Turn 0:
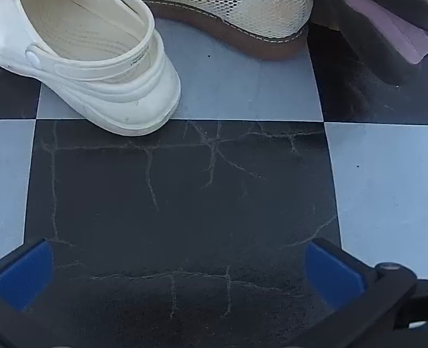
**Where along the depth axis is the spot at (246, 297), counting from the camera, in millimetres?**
319 millimetres

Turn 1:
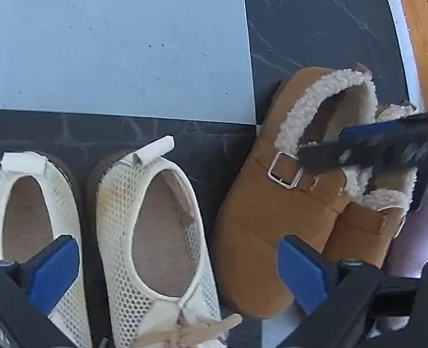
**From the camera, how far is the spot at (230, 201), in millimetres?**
323 millimetres

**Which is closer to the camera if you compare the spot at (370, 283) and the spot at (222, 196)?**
The spot at (370, 283)

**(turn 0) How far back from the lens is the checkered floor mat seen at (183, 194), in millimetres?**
338 millimetres

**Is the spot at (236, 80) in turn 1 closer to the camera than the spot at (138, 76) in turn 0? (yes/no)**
No

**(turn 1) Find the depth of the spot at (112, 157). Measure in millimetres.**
302 millimetres

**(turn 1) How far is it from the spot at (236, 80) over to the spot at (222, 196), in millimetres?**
115 millimetres

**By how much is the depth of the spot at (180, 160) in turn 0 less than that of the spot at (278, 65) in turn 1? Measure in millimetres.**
62 millimetres

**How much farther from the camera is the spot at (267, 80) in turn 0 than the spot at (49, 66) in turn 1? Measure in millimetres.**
89 millimetres

